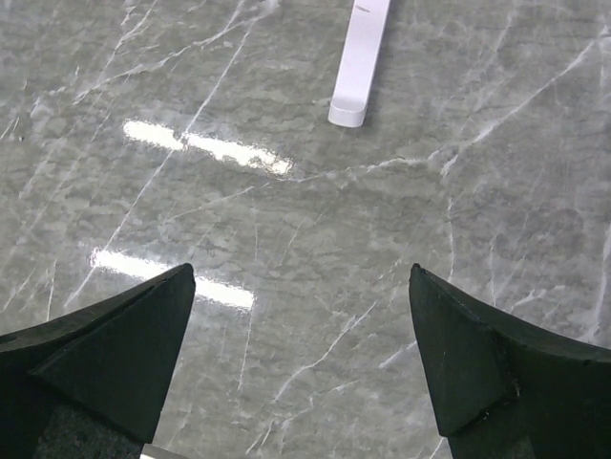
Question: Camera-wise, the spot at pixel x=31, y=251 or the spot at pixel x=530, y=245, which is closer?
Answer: the spot at pixel x=530, y=245

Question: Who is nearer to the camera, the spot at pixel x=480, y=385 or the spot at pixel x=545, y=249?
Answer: the spot at pixel x=480, y=385

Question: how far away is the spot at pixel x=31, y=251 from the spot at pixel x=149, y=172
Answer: roughly 5.9 inches

